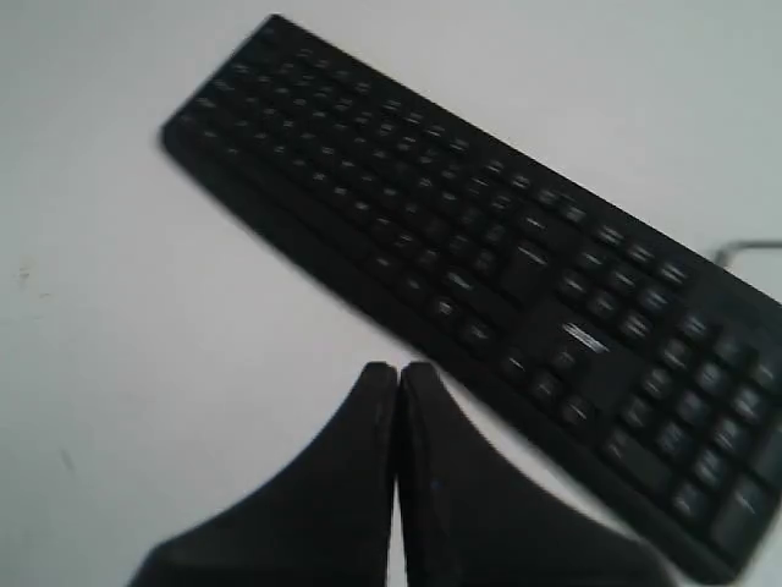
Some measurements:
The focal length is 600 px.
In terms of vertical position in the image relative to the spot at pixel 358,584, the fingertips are further up.
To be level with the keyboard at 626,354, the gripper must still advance 183 mm.
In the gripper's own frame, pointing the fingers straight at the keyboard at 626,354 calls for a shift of 125 mm right and 81 mm down.
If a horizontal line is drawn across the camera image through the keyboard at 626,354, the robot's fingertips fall below it.
